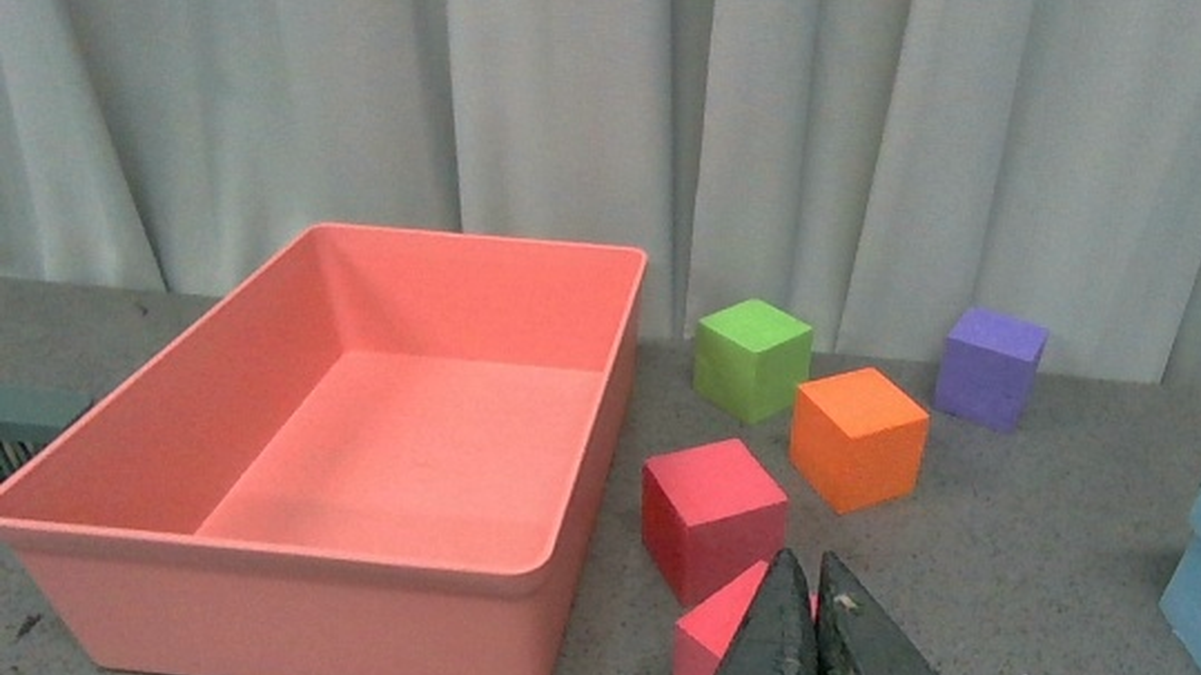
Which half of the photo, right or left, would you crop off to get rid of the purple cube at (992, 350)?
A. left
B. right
B
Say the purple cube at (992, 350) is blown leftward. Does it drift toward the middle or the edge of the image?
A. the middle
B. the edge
A
